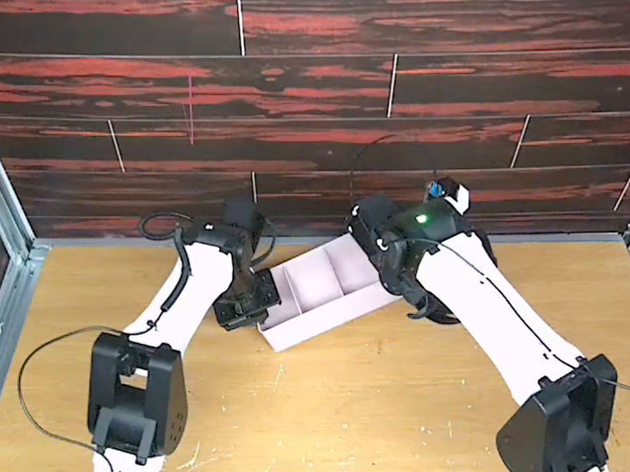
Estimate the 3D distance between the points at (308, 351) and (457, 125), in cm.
44.2
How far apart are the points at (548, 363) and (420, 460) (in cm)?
39.4
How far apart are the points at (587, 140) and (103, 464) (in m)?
0.916
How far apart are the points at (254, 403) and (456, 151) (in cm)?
53.8
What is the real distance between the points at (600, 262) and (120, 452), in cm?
93.3
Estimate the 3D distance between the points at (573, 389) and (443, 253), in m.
0.186
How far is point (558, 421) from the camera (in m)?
0.577
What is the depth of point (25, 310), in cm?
114.2
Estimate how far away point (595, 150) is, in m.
1.095
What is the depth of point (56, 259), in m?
1.221
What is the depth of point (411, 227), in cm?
68.1
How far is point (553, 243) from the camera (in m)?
1.219
